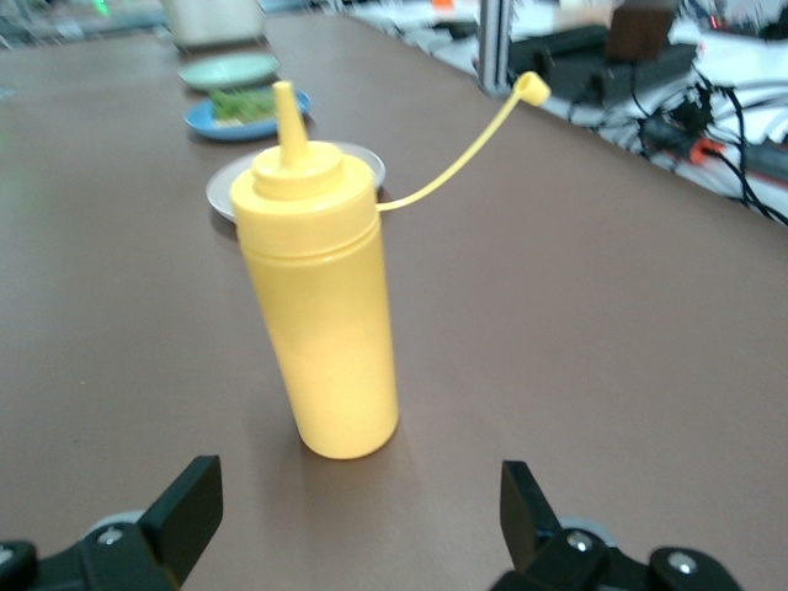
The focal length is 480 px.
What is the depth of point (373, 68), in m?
0.999
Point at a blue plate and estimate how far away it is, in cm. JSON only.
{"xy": [198, 117], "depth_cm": 75.2}
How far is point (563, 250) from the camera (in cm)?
43.3
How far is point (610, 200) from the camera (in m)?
0.501
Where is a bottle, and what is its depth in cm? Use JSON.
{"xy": [308, 218], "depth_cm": 17.8}
